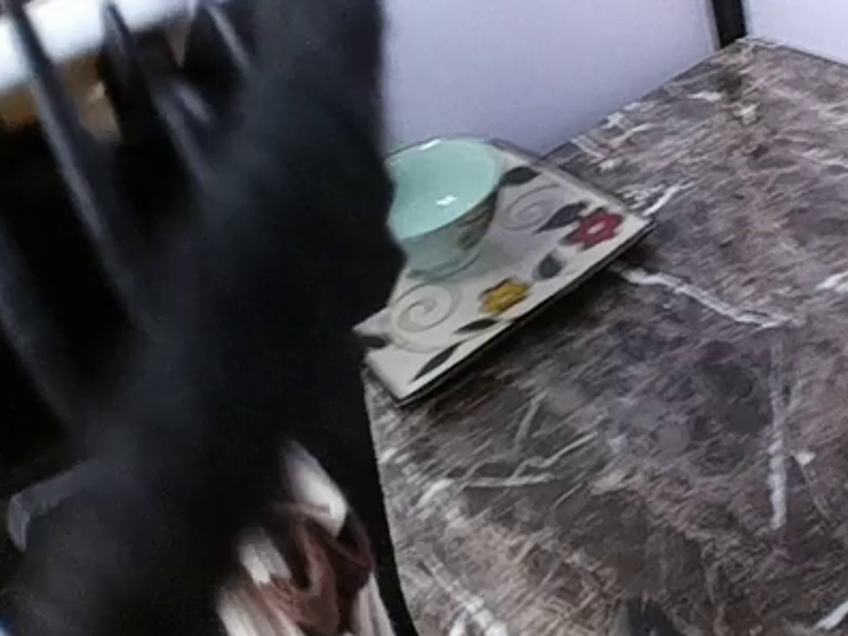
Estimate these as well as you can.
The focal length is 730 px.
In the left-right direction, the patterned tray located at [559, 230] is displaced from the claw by 8.4cm to the right.
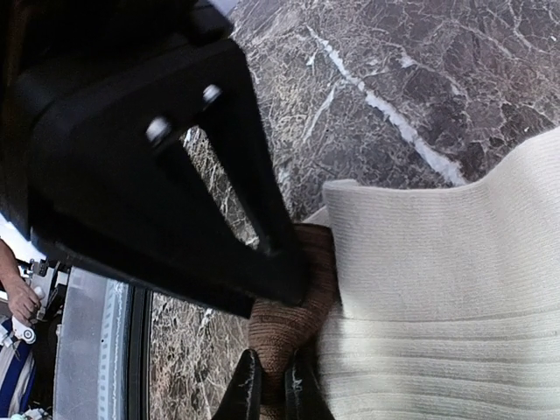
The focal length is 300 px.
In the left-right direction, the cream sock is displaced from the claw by 4.9cm to the right.
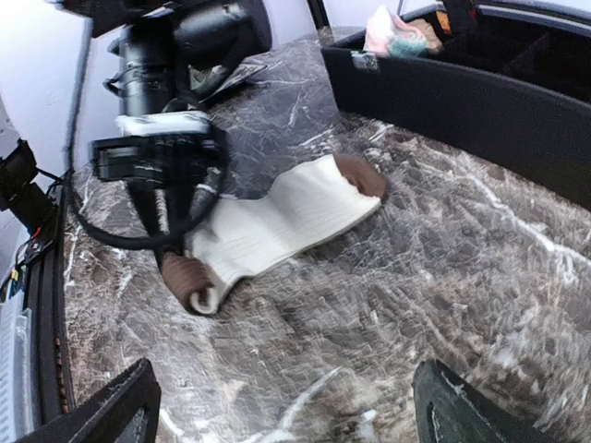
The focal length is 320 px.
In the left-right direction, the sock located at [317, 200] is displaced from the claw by 2.3cm to the right.
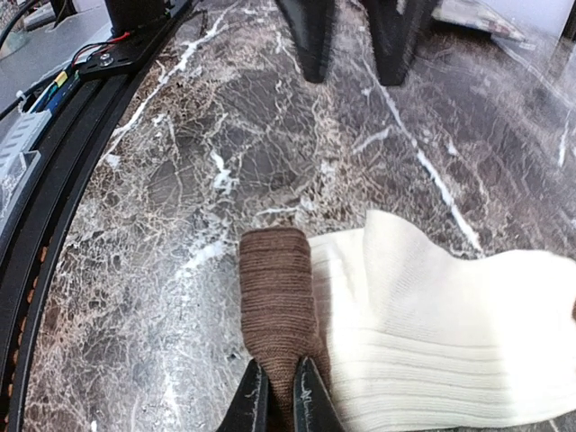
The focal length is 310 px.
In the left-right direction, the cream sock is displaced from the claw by 6.3cm to the right.
